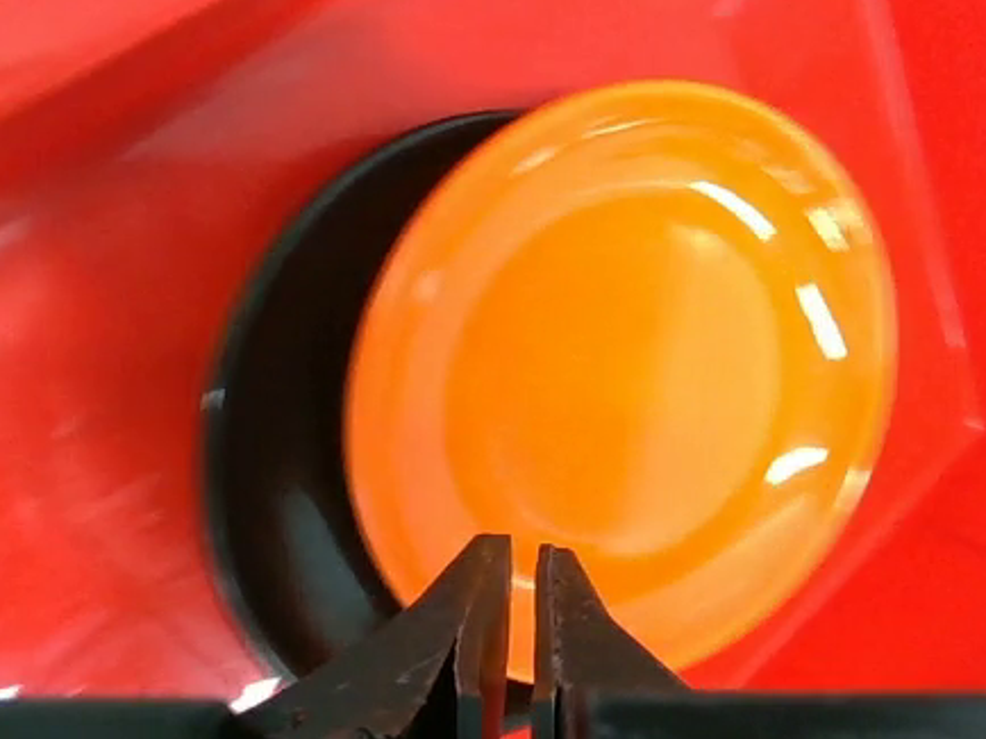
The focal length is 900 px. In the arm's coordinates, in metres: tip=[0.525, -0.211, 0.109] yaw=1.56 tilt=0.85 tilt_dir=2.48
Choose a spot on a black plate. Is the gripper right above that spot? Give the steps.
Black plate: pixel (282, 476)
Spot straight below the gripper: (391, 490)
Offset right in the image ≈ -0.019 m
Offset up in the image ≈ 0.004 m
Image right, in the arm's axes = (cos(yaw), sin(yaw)) = (cos(1.56), sin(1.56)) = (0.011, 1.000)
Image up, in the arm's axes = (-sin(yaw), cos(yaw)) = (-1.000, 0.011)
Move = offset right × image right + offset up × image up = -0.019 × (0.011, 1.000) + 0.004 × (-1.000, 0.011) = (-0.004, -0.019) m
Target = tip + move = (0.525, -0.211) + (-0.004, -0.019) = (0.521, -0.230) m
Distance to move = √((-0.004)² + (-0.019)²) = 0.019 m
Lined up (within 0.02 m)? 0.019 < 0.02, so yes
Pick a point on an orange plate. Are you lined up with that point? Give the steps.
Orange plate: pixel (623, 362)
Spot straight below the gripper: (391, 490)
Offset right in the image ≈ 0.067 m
Offset up in the image ≈ 0.022 m
Image right, in the arm's axes = (cos(yaw), sin(yaw)) = (cos(1.56), sin(1.56)) = (0.011, 1.000)
Image up, in the arm's axes = (-sin(yaw), cos(yaw)) = (-1.000, 0.011)
Move = offset right × image right + offset up × image up = 0.067 × (0.011, 1.000) + 0.022 × (-1.000, 0.011) = (-0.021, 0.067) m
Target = tip + move = (0.525, -0.211) + (-0.021, 0.067) = (0.504, -0.144) m
Distance to move = √((-0.021)² + 0.067²) = 0.070 m
Lined up (within 0.02 m)? 0.070 ≥ 0.02, so no
